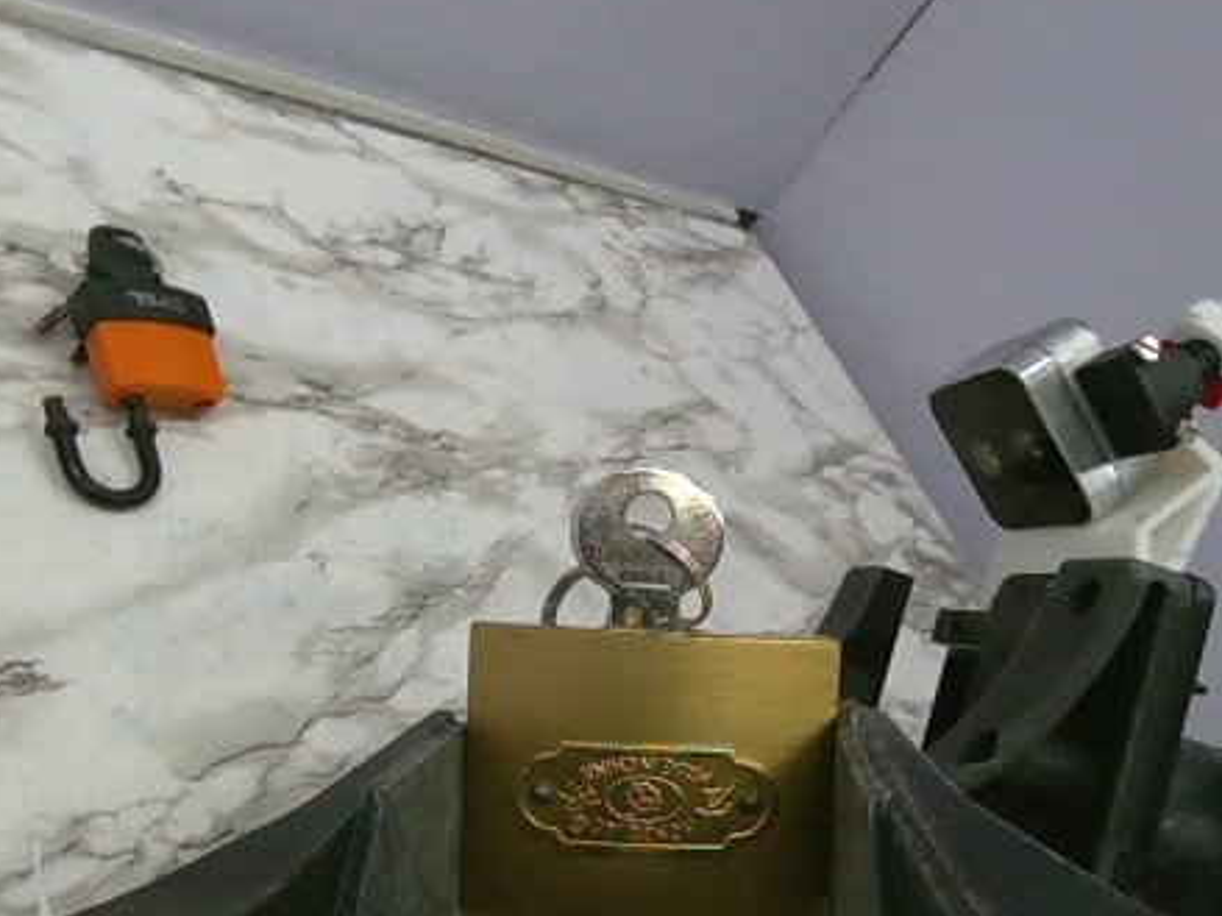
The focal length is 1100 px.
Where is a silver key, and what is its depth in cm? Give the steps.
Location: (649, 569)
Endpoints: (574, 548), (722, 548)
Size in pixels = 722 − 574 = 148 px
Real size ≈ 2.1 cm
Distance = focal length × real size ÷ size in pixels = 1100 × 2.1 ÷ 148 = 15.6 cm
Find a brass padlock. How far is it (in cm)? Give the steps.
Location: (649, 758)
Endpoints: (467, 696), (834, 716)
Size in pixels = √((834 − 467)² + (716 − 696)²) = 368 px
Real size ≈ 4.7 cm
Distance = focal length × real size ÷ size in pixels = 1100 × 4.7 ÷ 368 = 14.0 cm
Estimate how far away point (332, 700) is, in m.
0.370
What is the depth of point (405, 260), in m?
0.542
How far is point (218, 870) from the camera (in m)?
0.090
